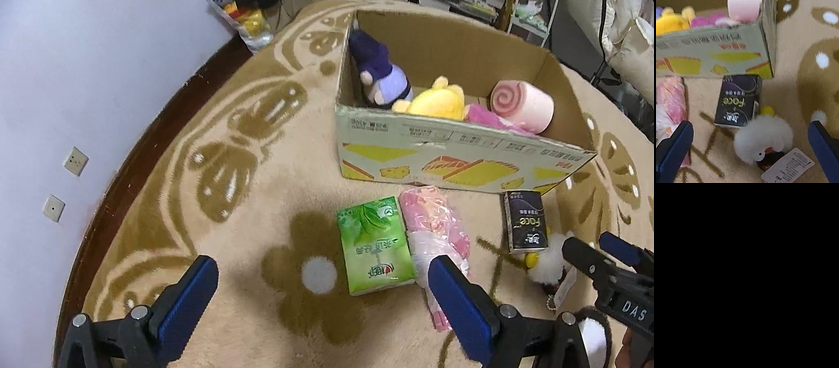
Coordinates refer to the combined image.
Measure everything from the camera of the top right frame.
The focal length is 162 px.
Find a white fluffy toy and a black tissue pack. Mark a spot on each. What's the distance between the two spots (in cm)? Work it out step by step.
White fluffy toy: pixel (764, 143), depth ≈ 14.8 cm
Black tissue pack: pixel (740, 101), depth ≈ 17.9 cm
Offset across the image ≈ 4.5 cm
Depth offset = 17.9 - 14.8 = 3.1 cm
Straight-line distance = sqrt(offset across the image^2 + depth offset^2) = sqrt(4.5^2 + 3.1^2) = 5.5 cm
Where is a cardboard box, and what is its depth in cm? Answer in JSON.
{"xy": [698, 59], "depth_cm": 17.1}
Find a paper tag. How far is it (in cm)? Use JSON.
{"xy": [787, 168], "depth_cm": 14.8}
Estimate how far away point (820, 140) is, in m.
0.087
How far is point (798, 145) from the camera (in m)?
0.167
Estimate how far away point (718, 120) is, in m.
0.177
